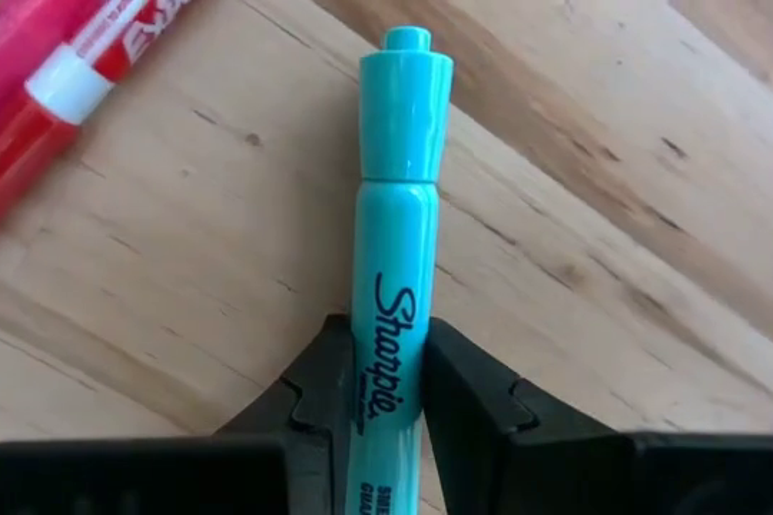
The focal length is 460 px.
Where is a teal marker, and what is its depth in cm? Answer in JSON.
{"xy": [404, 80], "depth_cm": 7.6}
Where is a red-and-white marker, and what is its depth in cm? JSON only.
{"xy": [89, 63], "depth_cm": 7.6}
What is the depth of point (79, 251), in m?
0.086
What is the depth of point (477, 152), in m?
0.092
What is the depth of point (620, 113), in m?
0.095
